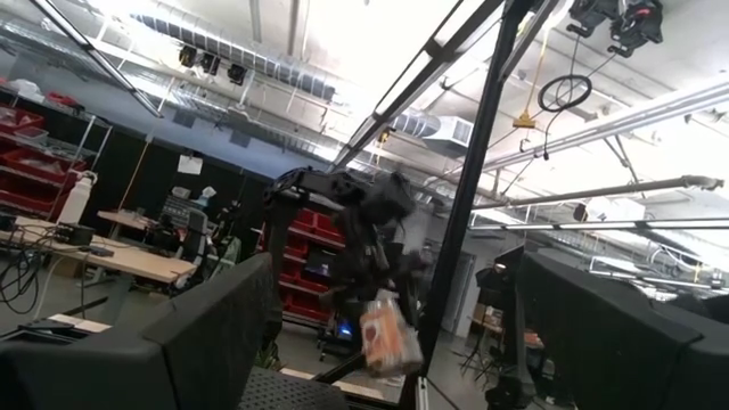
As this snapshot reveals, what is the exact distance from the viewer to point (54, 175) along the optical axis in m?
3.468

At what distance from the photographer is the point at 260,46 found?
11.231 ft

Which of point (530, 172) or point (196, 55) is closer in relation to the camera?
point (196, 55)

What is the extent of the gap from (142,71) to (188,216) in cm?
212.1

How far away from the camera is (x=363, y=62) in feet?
10.821

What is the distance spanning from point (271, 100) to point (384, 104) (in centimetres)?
167.8

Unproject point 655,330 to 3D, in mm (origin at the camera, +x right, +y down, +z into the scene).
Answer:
(50, 21, 63)

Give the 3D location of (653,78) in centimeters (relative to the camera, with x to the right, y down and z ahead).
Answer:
(195.2, -89.3, 249.1)

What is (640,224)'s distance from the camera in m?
3.942

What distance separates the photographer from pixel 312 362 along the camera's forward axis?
10.833 feet

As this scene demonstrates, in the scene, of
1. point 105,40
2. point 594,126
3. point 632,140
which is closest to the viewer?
point 594,126

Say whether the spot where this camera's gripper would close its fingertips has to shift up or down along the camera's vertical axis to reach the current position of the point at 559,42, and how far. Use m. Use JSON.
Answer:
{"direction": "up", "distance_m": 1.162}

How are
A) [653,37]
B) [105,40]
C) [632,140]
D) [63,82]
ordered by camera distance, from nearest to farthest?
[653,37] → [632,140] → [105,40] → [63,82]

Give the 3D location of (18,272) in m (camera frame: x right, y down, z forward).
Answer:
(-1.857, 0.341, 1.944)

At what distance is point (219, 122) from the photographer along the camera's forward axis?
4665mm

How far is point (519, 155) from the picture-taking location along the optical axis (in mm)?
3581

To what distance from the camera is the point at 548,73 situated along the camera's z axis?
110.50 inches

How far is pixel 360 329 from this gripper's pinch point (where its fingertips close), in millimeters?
447

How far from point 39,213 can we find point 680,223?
6156mm

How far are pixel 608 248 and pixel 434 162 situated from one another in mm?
2494

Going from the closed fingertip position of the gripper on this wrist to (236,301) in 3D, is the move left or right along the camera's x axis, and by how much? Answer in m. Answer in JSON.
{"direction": "left", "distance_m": 0.039}

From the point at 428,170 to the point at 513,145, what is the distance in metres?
1.363

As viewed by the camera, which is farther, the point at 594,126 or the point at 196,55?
the point at 196,55

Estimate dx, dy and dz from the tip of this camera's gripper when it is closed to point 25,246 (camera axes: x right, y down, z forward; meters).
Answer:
(-1.490, 0.145, 1.470)

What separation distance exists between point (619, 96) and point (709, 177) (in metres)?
0.921

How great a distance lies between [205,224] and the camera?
3.296 m
